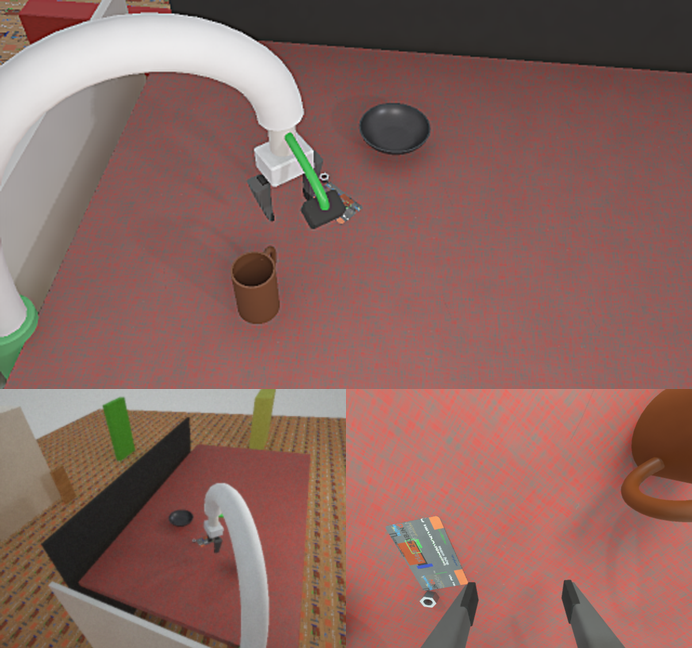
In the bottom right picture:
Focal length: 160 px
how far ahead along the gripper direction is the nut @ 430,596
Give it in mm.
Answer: around 38 millimeters
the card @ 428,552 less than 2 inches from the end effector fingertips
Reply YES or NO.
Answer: NO
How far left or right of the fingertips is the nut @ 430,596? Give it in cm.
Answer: left by 10.0 centimeters
